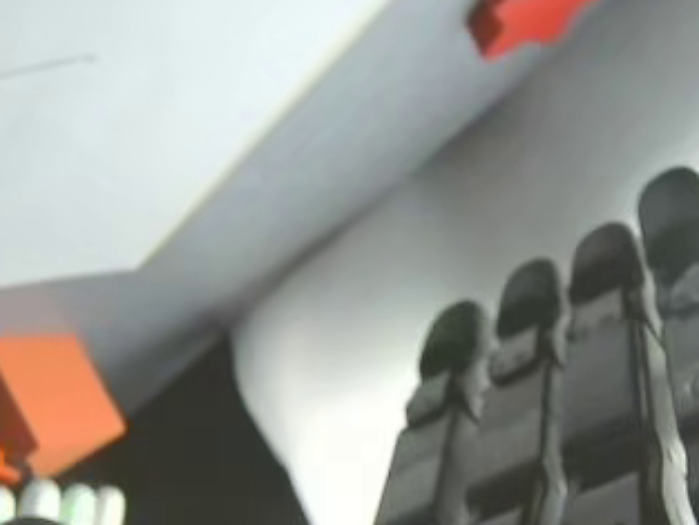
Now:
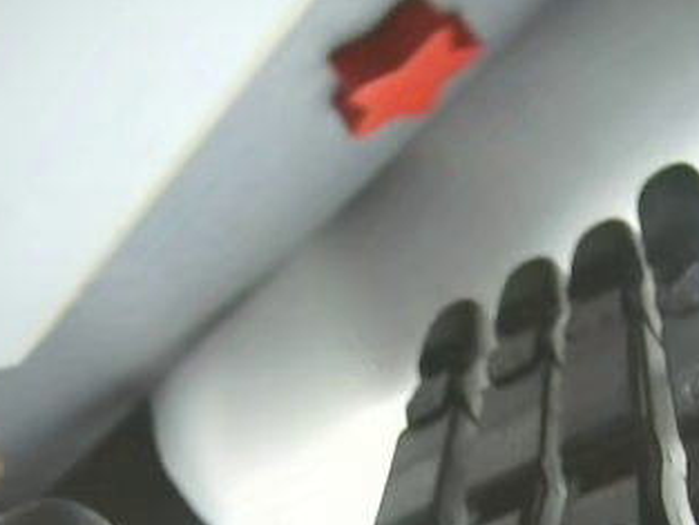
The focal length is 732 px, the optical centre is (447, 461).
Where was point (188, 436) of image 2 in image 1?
[269, 372]
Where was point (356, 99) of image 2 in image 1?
[496, 13]
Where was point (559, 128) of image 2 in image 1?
[679, 67]
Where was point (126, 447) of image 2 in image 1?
[202, 383]
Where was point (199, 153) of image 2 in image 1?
[342, 58]
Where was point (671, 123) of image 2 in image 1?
out of view
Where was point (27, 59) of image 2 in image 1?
out of view
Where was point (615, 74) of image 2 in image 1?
out of view
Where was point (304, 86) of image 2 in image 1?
out of view
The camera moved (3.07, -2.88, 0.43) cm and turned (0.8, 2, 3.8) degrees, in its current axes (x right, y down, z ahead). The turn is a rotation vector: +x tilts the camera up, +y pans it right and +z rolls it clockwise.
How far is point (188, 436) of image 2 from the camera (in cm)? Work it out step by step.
Same point in image 1: (269, 372)
Lens distortion: small
Corrected for the turn = (269, 372) rotated by (-0.8, -2, -3.8) degrees = (237, 394)
Parallax in x = 237 - 188 = 49 px
Pixels from centre = 237 - 447 = -210 px
Depth = (focal length * move right - pixels from centre * move ahead) / parallax = (732 * 3.07 - (-210) * 0.43) / 49 = (2247.24 - (-90.3)) / 49 = 2337.54 / 49 = 47.7 cm
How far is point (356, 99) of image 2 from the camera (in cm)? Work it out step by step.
Same point in image 1: (496, 13)
Lens distortion: small
Corrected for the turn = (496, 13) rotated by (-0.8, -2, -3.8) degrees = (441, 26)
Parallax in x = 441 - 356 = 85 px
Pixels from centre = 441 - 447 = -6 px
Depth = (focal length * move right - pixels from centre * move ahead) / parallax = (732 * 3.07 - (-6) * 0.43) / 85 = (2247.24 - (-2.58)) / 85 = 2249.82 / 85 = 26.5 cm
